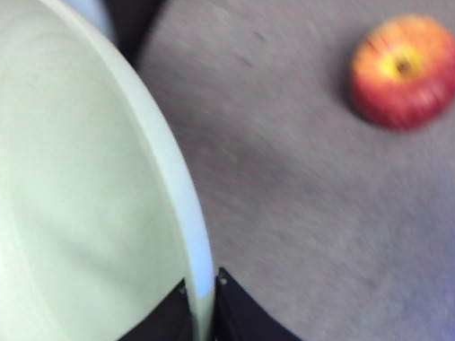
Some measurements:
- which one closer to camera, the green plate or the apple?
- the green plate
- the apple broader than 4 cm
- yes
